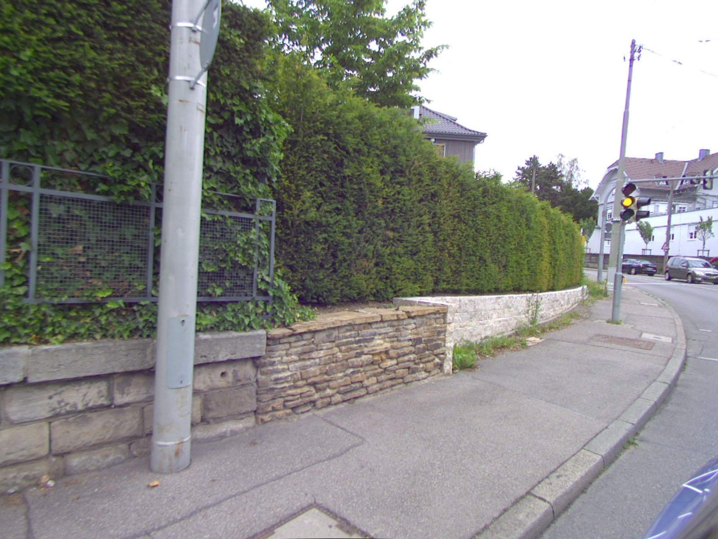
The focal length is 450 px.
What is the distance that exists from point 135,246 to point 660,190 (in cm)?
6956

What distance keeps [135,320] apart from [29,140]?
4.09 feet

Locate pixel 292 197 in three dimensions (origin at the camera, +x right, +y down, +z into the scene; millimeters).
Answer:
(-691, -716, 4599)

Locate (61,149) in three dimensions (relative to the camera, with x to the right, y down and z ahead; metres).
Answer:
(-1.89, -0.73, 2.74)

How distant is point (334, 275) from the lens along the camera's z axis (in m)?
5.02

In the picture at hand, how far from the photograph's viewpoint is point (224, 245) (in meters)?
3.40

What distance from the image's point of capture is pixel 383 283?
5.73 m

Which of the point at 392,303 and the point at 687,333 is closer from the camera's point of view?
the point at 392,303

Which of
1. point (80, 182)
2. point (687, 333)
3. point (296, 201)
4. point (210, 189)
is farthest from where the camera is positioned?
point (687, 333)

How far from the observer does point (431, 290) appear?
6845mm

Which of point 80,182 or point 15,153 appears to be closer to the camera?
point 15,153

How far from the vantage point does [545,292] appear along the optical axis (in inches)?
405

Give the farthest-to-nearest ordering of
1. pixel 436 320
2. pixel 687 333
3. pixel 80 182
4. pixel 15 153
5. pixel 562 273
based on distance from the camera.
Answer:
1. pixel 562 273
2. pixel 687 333
3. pixel 436 320
4. pixel 80 182
5. pixel 15 153

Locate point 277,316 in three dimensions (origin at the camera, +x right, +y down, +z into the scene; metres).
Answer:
(-0.68, 0.37, 3.70)

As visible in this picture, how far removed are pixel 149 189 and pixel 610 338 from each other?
8.29m

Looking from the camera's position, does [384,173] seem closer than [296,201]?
No

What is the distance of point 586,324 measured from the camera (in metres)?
10.0

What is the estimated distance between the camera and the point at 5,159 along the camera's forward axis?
246 centimetres

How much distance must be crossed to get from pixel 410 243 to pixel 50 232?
174 inches

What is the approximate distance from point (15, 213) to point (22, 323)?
642 mm

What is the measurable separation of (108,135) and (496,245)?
719 cm

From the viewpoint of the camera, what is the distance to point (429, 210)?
677 cm

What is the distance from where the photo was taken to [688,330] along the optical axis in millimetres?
10555
